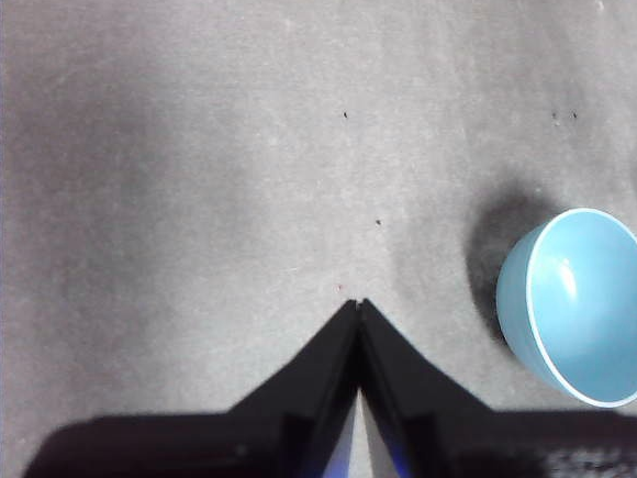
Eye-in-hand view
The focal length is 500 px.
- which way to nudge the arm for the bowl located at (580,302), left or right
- Right!
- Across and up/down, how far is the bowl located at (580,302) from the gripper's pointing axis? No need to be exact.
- 16 cm right, then 12 cm down.
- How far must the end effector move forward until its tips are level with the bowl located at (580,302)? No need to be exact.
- Approximately 22 cm.
